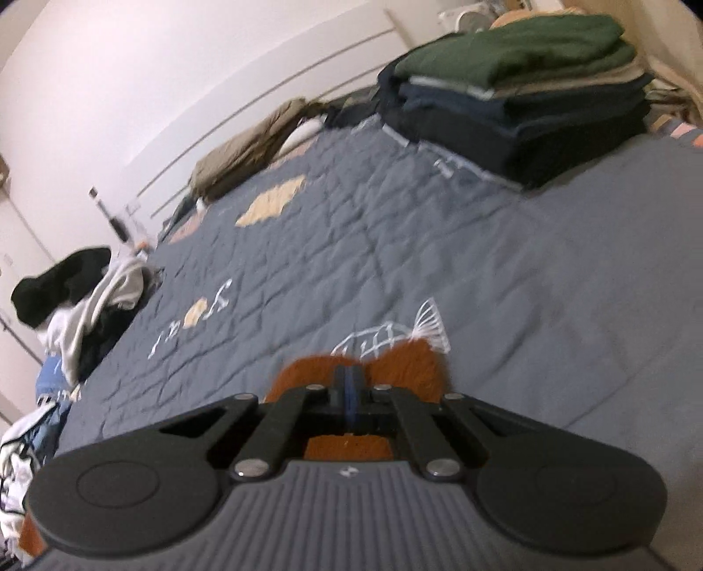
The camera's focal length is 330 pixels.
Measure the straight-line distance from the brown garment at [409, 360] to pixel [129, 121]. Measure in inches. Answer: 81.1 inches.
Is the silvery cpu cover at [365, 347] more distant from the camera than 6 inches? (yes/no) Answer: I can't find the silvery cpu cover in this picture.
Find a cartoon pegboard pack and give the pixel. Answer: I don't see a cartoon pegboard pack.
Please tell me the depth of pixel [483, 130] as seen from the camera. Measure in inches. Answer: 11.0 inches.
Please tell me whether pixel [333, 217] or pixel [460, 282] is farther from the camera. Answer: Pixel [333, 217].
